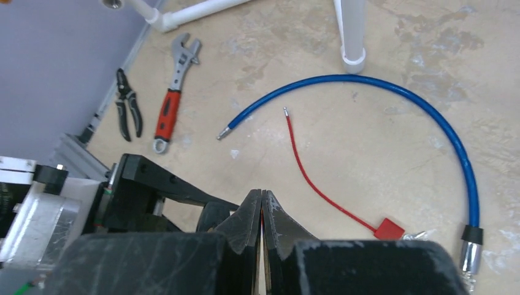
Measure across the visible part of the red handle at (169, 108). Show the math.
Actual size ≈ 10.2 cm
Opposite edges: (162, 139), (174, 90)
Apparent size = √((174 - 162)² + (139 - 90)²) = 50 px
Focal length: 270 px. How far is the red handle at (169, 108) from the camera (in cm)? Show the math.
Distance = focal length · actual size / apparent size = 270 · 10.2 / 50 = 55.1 cm
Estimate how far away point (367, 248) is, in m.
0.032
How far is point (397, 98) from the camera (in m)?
0.419
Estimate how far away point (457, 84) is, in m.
0.396
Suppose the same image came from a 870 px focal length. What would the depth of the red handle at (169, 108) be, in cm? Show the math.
Distance = focal length · actual size / apparent size = 870 · 10.2 / 50 = 177.5 cm
